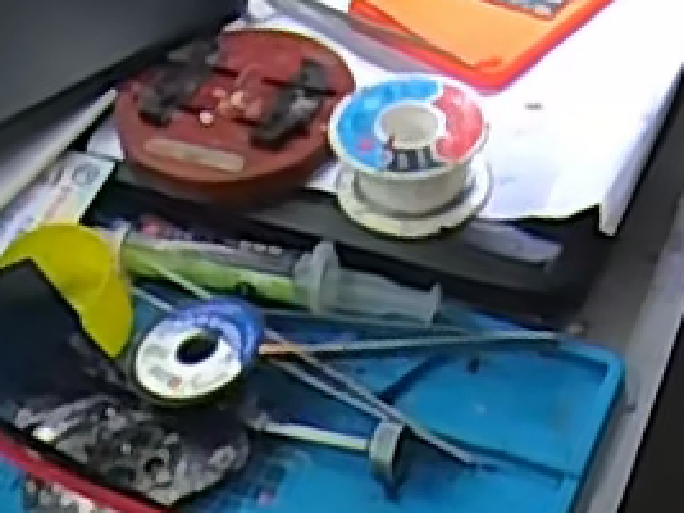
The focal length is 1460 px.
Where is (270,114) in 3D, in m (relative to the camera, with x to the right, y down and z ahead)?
(-0.026, -0.052, 0.529)

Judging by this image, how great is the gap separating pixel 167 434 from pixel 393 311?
86 mm

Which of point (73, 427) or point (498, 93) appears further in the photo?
point (498, 93)

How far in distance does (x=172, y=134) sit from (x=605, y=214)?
0.516ft

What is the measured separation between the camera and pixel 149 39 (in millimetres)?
568

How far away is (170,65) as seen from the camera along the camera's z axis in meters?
0.550

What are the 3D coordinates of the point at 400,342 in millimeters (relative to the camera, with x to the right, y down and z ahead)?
(20, 29, 491)

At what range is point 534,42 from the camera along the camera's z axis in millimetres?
571

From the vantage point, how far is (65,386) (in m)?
0.477

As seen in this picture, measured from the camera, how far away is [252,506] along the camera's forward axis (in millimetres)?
457

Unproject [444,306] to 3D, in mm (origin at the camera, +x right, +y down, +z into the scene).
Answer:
(35, 17, 500)

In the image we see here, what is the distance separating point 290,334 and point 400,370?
0.131ft

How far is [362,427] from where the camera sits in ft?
1.520

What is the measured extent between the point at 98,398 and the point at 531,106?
195 millimetres

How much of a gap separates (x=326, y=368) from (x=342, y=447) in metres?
0.031

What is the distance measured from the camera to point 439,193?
505mm

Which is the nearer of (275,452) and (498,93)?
(275,452)

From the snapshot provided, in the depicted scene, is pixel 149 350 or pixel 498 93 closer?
pixel 149 350

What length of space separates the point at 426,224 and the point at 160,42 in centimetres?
13.7

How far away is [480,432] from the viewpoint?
1.539ft

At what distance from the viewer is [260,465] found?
18.37 inches
